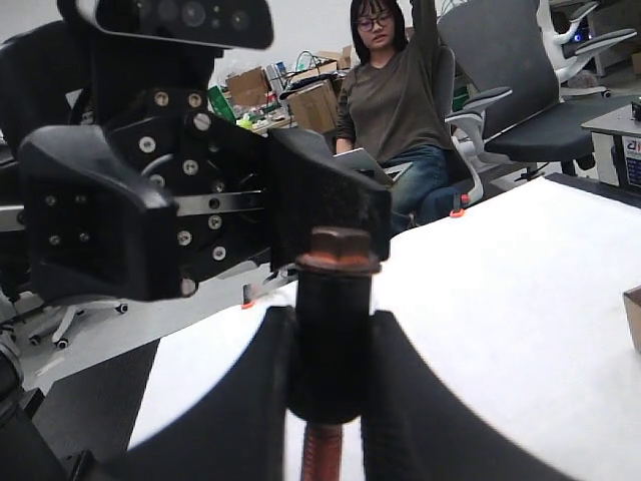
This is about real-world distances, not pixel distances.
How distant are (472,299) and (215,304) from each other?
2.19 meters

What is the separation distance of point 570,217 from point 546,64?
1.84 m

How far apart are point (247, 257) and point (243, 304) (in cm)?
52.4

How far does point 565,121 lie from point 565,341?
166.0 cm

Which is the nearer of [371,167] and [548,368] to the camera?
[548,368]

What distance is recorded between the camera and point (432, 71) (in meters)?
1.85

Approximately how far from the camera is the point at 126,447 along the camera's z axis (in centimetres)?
49.4

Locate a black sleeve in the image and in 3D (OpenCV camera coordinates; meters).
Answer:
(331, 346), at (0.001, 0.027, 0.105)

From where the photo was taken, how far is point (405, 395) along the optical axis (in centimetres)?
8.2

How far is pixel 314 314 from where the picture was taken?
106mm

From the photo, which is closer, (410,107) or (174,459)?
(174,459)

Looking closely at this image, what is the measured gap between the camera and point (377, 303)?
0.57 m

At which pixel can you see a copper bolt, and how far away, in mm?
(339, 251), 108 mm

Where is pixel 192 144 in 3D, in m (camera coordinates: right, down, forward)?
(-0.050, -0.028, 0.184)

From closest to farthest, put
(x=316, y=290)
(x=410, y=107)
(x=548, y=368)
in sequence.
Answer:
(x=316, y=290) → (x=548, y=368) → (x=410, y=107)

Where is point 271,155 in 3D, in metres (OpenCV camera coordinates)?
(-0.020, -0.023, 0.177)

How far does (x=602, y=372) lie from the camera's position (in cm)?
36.0

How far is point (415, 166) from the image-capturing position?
1.65m

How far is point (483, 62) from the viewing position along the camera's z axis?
2016 mm
